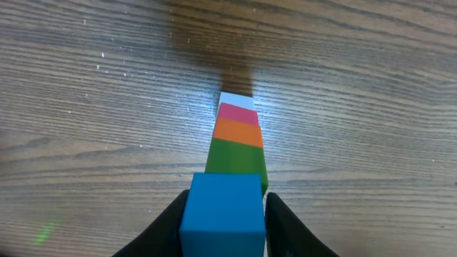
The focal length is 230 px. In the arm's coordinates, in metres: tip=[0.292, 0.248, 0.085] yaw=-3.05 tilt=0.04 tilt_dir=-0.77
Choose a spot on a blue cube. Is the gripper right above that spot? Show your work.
Blue cube: at (223, 223)
Spot straight below the gripper: (233, 112)
Error right in the picture: about -0.001 m
Error up in the picture: about 0.014 m, ignoring height (the point only appears below the landing spot because of the viewpoint)
Picture right, in the arm's axes = (cos(yaw), sin(yaw)) = (cos(-3.05), sin(-3.05)) = (-0.996, -0.091)
Picture up, in the arm's axes = (-sin(yaw), cos(yaw)) = (0.091, -0.996)
Move = error right * picture right + error up * picture up = -0.001 * (-0.996, -0.091) + 0.014 * (0.091, -0.996) = (0.002, -0.014) m
Target = tip + move = (0.292, 0.248) + (0.002, -0.014) = (0.294, 0.234) m
Distance to move = sqrt(0.002^2 + (-0.014)^2) = 0.014 m
Lined up (within 0.02 m)? 0.014 < 0.02, so yes
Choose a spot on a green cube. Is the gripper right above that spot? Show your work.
Green cube: at (233, 157)
Spot straight below the gripper: (233, 112)
Error right in the picture: about 0.002 m
Error up in the picture: about 0.012 m, ignoring height (the point only appears below the landing spot because of the viewpoint)
Picture right, in the arm's axes = (cos(yaw), sin(yaw)) = (cos(-3.05), sin(-3.05)) = (-0.996, -0.091)
Picture up, in the arm's axes = (-sin(yaw), cos(yaw)) = (0.091, -0.996)
Move = error right * picture right + error up * picture up = 0.002 * (-0.996, -0.091) + 0.012 * (0.091, -0.996) = (-0.001, -0.012) m
Target = tip + move = (0.292, 0.248) + (-0.001, -0.012) = (0.291, 0.236) m
Distance to move = sqrt((-0.001)^2 + (-0.012)^2) = 0.012 m
Lined up (within 0.02 m)? 0.012 < 0.02, so yes
